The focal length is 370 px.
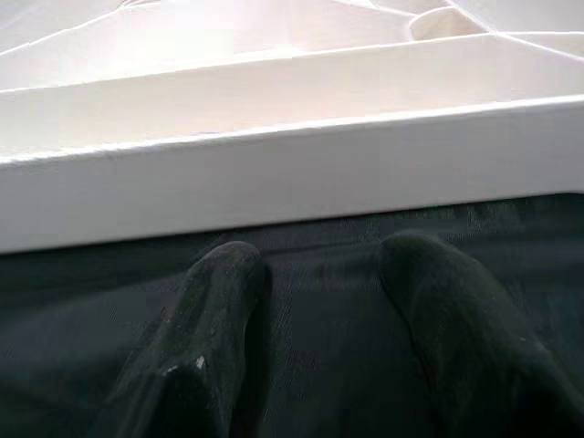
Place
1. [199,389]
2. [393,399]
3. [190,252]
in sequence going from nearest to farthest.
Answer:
[199,389] → [393,399] → [190,252]

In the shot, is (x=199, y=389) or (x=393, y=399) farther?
(x=393, y=399)

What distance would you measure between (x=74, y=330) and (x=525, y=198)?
0.133 meters

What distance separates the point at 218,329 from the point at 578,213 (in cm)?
10.6

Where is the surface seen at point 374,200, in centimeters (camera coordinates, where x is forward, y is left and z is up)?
(10.5, -2.4, 0.4)

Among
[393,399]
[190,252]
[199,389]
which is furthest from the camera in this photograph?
[190,252]

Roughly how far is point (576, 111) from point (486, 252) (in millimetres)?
39

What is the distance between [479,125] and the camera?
83mm

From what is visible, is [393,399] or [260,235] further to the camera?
[260,235]

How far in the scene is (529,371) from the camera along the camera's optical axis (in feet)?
0.171

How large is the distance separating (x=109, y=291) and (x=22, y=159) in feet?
0.134

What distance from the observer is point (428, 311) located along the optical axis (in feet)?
0.241

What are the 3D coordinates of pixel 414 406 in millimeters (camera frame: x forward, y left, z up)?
(76, -26, -40)

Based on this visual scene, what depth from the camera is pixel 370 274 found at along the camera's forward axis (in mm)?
100

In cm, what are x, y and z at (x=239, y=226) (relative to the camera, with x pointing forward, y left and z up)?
(10.9, 1.5, -0.3)

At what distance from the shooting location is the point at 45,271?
0.109m

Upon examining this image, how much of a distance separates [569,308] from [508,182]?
0.036 metres

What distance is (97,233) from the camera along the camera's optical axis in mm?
106

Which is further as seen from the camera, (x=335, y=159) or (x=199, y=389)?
(x=335, y=159)

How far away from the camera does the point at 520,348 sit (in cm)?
5.5

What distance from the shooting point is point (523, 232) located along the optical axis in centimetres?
10.4

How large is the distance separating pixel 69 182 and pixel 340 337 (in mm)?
76

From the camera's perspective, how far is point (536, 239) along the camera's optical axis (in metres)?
0.102
